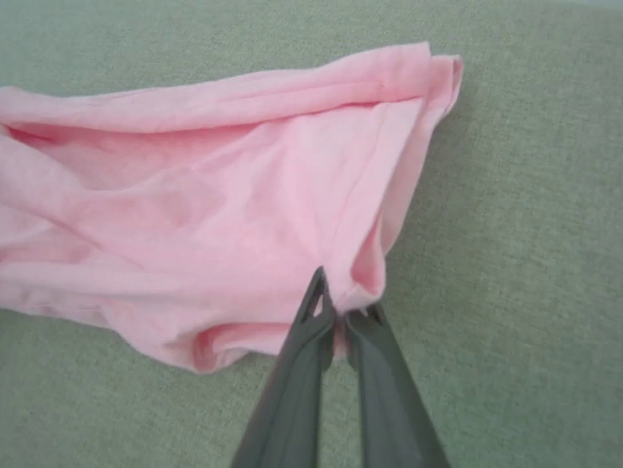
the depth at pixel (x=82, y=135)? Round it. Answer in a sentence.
The distance from the camera to pixel (x=82, y=135) is 21 cm.

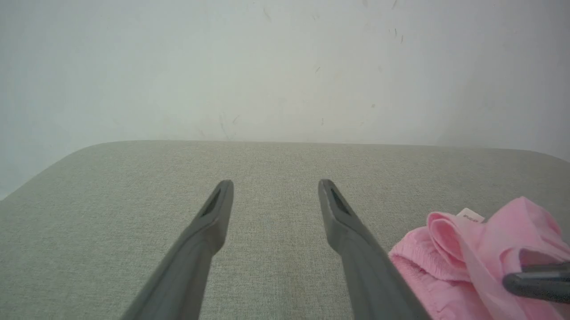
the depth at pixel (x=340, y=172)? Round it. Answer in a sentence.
The distance from the camera to pixel (x=340, y=172) is 34 cm.

